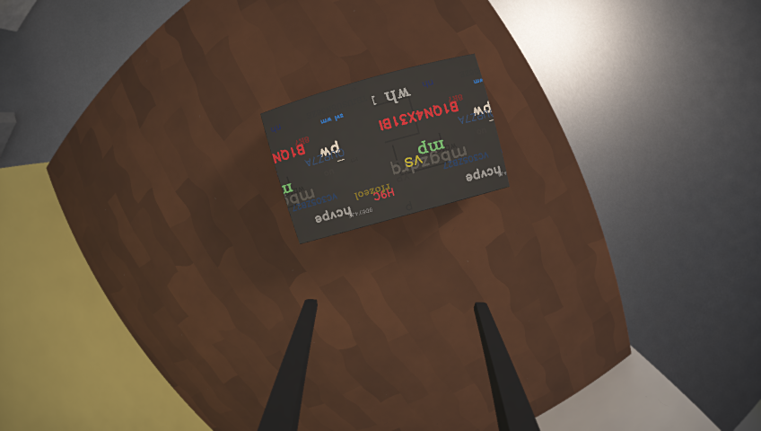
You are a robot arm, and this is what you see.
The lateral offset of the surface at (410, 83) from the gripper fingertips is 2 cm right.
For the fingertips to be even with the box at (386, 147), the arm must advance 20 cm.
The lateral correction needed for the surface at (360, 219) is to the left.
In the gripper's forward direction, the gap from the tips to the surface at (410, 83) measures 22 cm.
